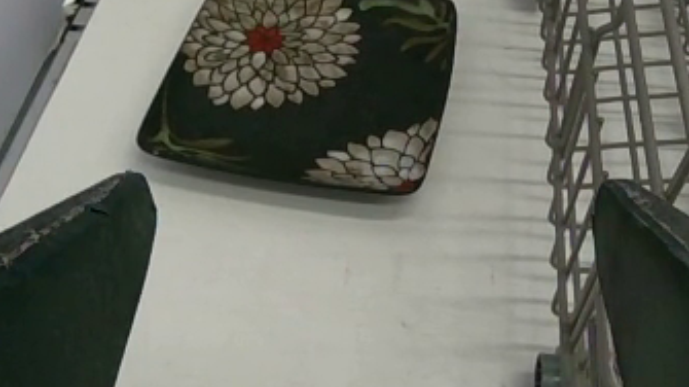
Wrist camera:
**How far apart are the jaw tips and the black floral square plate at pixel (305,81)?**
0.436 m, roughly.

